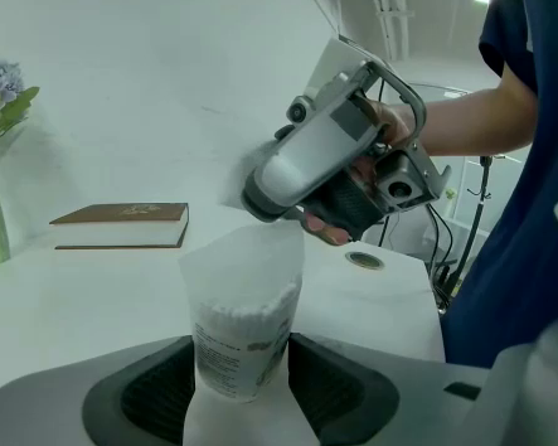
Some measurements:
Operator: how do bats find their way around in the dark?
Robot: most bats use echolocation, making high-pitched sounds and listening for the echoes.
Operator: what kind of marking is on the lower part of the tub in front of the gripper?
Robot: it has small lines of dark printed text on it.
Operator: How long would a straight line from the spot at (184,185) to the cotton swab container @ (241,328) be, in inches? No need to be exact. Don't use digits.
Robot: twenty-two inches
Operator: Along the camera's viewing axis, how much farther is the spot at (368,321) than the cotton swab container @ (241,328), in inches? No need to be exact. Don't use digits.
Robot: four inches
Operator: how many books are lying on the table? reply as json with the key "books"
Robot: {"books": 1}
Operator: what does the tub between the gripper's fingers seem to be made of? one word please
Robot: plastic
